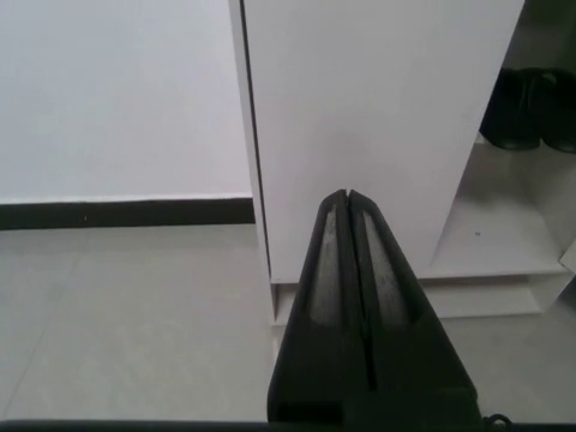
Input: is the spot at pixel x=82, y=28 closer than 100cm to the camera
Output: Yes
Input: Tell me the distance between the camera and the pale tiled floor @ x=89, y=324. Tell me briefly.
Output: Depth: 49.4cm.
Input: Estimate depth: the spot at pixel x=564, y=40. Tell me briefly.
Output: It's 41.2cm away.
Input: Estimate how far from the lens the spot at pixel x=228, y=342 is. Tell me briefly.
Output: Around 47.3cm.
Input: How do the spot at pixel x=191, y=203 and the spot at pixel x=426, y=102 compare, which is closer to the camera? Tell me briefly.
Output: The spot at pixel x=426, y=102 is the nearer one.
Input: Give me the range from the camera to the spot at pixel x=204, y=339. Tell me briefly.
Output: It's roughly 47.6cm from the lens.
